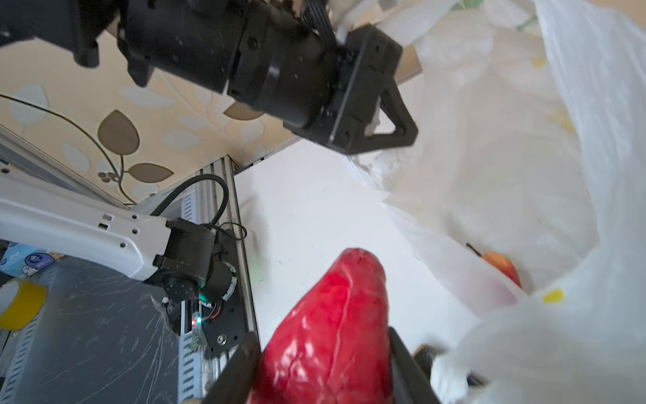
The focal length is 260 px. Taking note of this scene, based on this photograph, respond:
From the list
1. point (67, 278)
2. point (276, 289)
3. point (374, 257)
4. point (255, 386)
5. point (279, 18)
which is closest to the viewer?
point (255, 386)

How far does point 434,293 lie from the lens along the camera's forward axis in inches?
13.66

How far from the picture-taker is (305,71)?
0.499 ft

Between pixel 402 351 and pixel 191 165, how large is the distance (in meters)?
0.661

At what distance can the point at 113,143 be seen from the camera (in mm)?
535

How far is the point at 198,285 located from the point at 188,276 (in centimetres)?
2.6

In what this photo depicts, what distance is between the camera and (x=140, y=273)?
1.002 feet

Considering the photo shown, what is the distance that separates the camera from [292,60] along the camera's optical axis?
0.483ft

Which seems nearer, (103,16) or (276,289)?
(103,16)

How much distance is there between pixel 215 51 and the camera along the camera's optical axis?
136mm

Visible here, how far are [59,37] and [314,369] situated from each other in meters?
0.172

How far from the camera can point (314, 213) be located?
0.474m

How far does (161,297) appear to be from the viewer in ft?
1.547

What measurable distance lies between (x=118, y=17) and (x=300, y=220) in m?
0.368

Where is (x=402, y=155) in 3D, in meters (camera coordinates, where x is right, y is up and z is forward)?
(0.070, 0.038, 0.229)

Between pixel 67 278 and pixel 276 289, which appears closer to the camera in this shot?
pixel 276 289

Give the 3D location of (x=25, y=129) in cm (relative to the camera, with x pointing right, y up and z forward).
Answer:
(-54.6, 12.5, 46.5)

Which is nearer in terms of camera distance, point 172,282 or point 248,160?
point 172,282

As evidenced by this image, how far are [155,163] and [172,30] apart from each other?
22.25 inches

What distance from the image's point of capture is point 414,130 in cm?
21.9

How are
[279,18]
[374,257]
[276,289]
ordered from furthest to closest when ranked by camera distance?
[276,289] > [279,18] > [374,257]

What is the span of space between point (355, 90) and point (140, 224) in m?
0.291

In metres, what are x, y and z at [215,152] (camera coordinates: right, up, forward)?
(-0.260, 0.113, 0.627)
